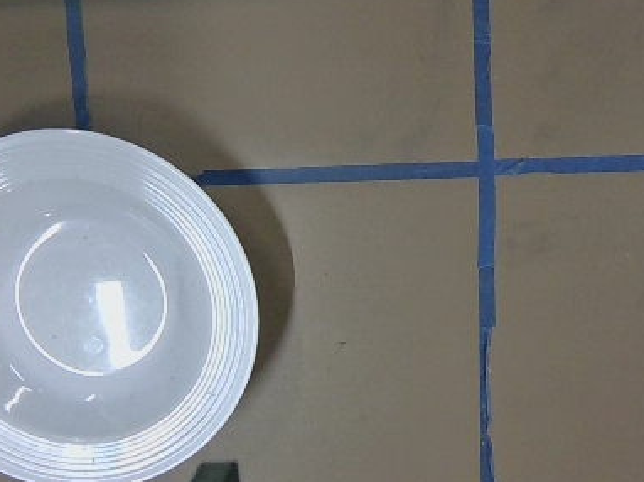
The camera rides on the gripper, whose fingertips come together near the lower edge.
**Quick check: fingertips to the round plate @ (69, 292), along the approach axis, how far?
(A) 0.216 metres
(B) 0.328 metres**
B

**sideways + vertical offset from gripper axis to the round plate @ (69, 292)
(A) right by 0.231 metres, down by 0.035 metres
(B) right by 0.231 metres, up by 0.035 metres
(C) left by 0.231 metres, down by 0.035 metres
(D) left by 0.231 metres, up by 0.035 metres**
C

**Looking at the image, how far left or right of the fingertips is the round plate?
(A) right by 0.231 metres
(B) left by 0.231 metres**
B

